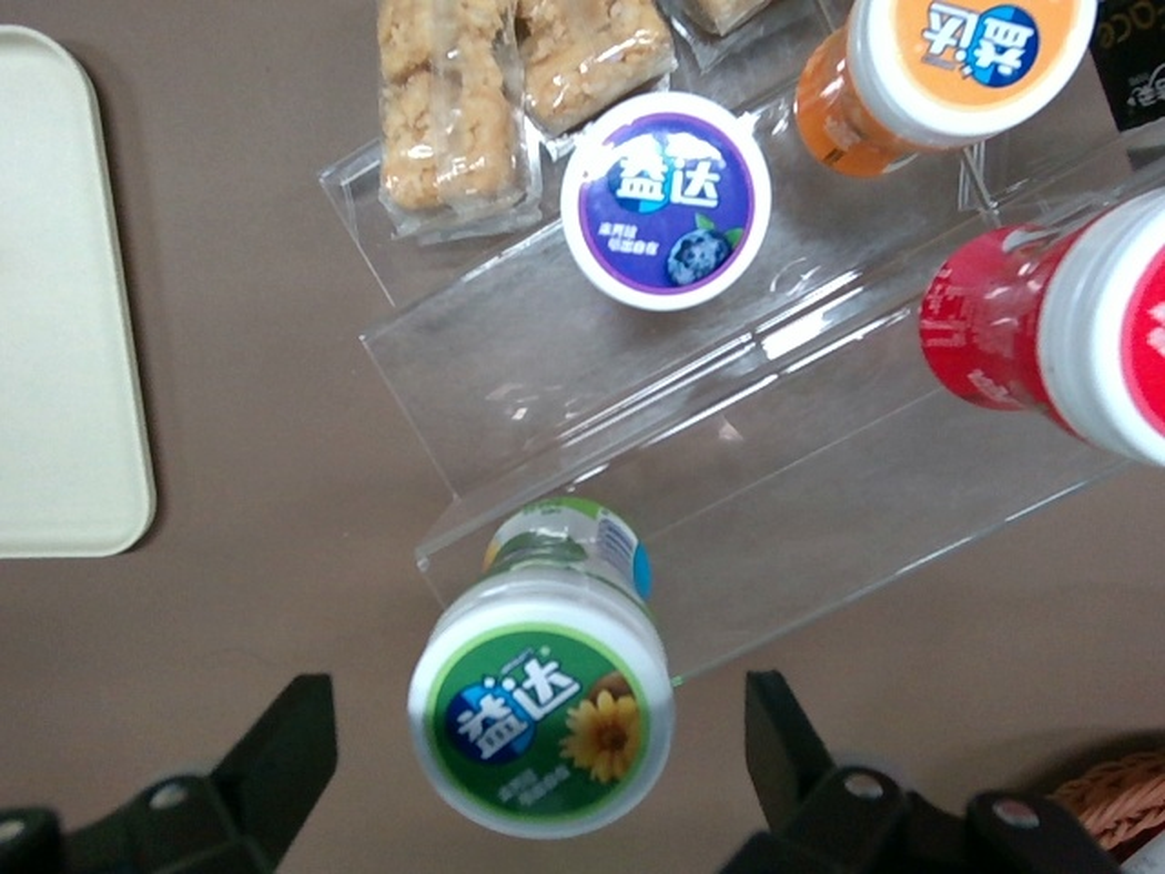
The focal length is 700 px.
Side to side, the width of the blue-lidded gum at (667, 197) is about 2 inches.
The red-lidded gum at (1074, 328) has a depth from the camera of 5 inches.
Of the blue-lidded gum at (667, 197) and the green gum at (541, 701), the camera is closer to the green gum.
